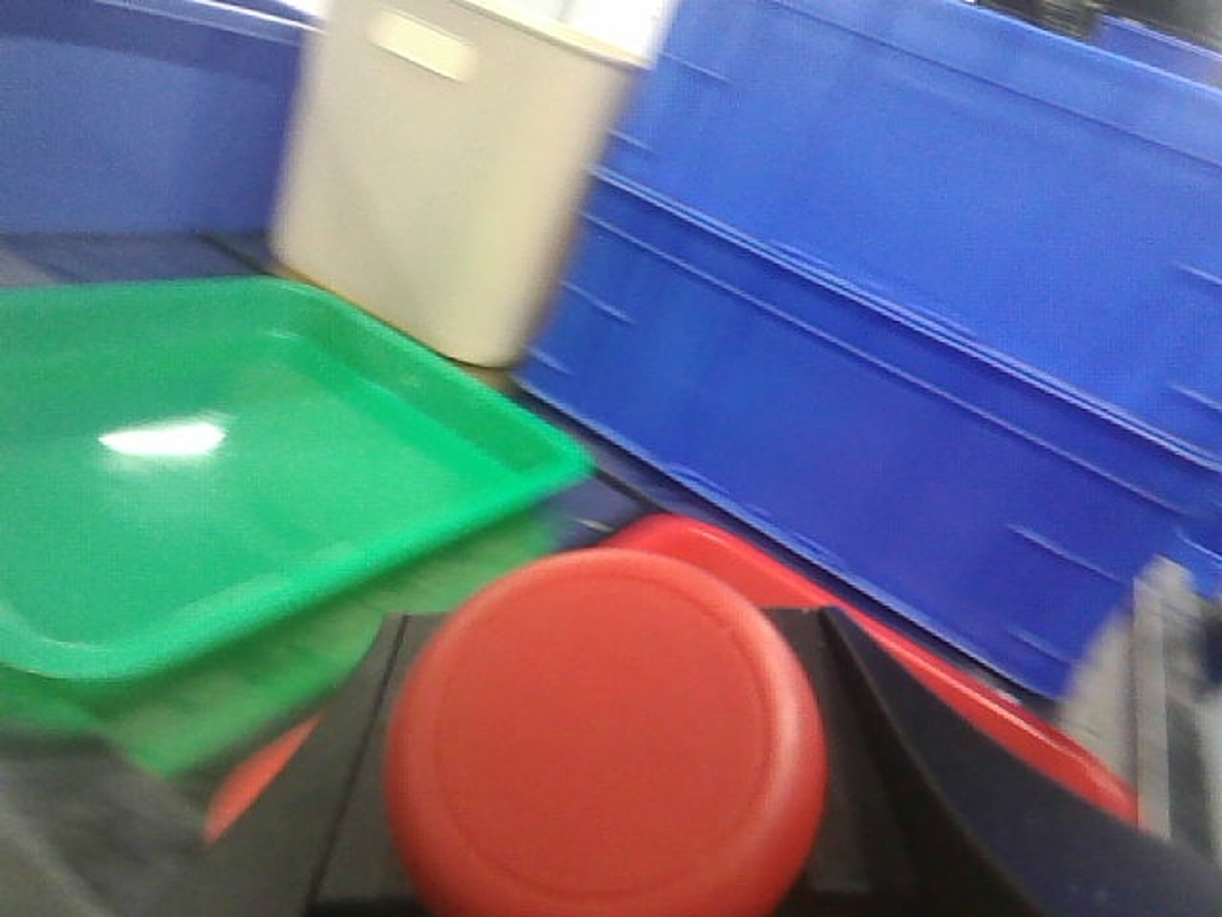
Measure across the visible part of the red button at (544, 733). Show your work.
Actual span ≈ 3.5 cm
Edges: (390, 733), (821, 733)
Apparent span = 821 - 390 = 431 px
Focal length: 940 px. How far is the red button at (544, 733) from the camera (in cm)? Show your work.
Depth = focal length · actual span / apparent span = 940 · 3.5 / 431 = 7.6 cm
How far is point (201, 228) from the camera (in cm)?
72.9
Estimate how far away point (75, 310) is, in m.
0.499
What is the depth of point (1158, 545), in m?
0.491
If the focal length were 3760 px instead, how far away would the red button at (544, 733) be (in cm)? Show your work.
Depth = focal length · actual span / apparent span = 3760 · 3.5 / 431 = 30.5 cm
